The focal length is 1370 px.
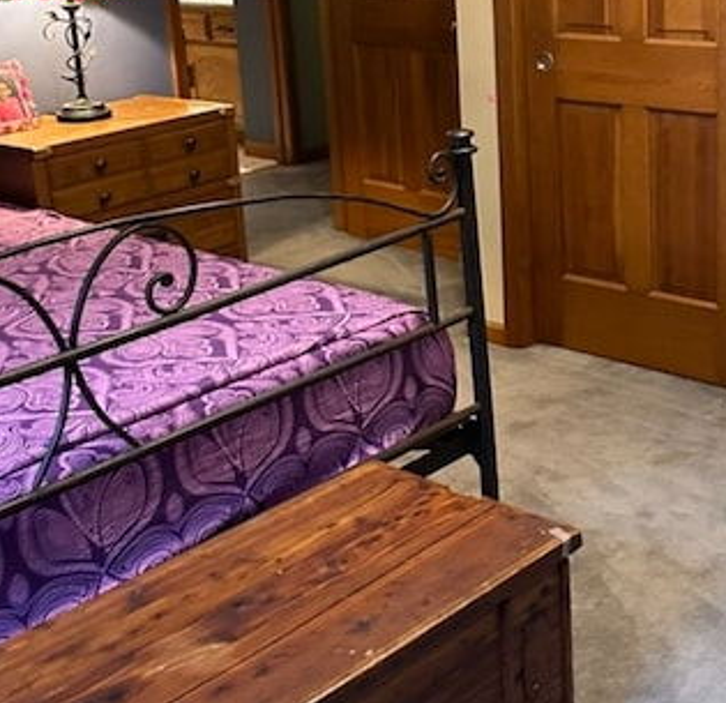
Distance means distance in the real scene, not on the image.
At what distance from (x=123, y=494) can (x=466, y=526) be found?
55 centimetres

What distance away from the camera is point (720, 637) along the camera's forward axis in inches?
106

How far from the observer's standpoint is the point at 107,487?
2.26 meters

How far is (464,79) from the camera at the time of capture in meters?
4.04

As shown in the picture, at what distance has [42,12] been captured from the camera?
4.39 meters

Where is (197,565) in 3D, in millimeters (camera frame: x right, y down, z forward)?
(-252, 326, 2187)

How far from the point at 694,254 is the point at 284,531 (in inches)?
73.9

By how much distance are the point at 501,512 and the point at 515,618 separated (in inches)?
8.2

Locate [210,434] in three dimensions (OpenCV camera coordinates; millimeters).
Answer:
(-254, 137, 2373)

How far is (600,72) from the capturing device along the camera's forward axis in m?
3.73

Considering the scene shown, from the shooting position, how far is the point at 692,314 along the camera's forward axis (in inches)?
149

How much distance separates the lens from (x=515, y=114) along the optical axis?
394cm

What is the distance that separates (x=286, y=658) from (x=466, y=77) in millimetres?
2469

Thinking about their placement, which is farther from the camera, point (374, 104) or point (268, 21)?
point (268, 21)

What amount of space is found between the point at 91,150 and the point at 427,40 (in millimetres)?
1400

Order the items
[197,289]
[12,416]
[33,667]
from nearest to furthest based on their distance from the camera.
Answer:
[33,667] < [12,416] < [197,289]

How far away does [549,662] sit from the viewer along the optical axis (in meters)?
2.23

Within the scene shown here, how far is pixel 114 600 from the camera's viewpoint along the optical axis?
2.12 metres

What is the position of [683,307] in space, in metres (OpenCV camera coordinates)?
(0.90, -0.12, 3.80)

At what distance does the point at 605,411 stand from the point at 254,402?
1.58 m

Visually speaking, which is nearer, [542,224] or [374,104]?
[542,224]

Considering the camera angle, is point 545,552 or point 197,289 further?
point 197,289

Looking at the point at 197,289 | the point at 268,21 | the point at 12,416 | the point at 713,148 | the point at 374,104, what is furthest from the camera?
the point at 268,21
